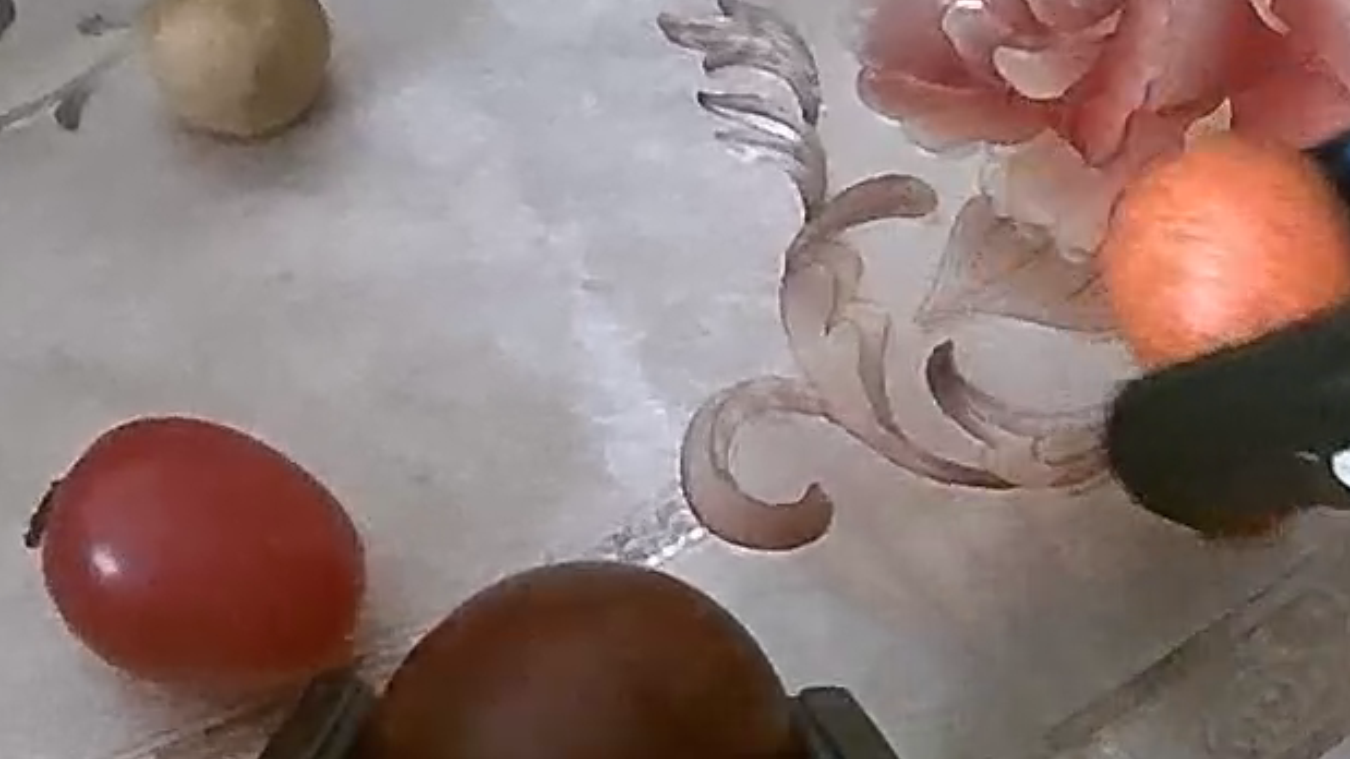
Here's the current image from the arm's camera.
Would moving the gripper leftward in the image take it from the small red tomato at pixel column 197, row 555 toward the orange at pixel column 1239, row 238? no
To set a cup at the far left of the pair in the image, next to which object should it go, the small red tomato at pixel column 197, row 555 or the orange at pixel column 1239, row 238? the small red tomato
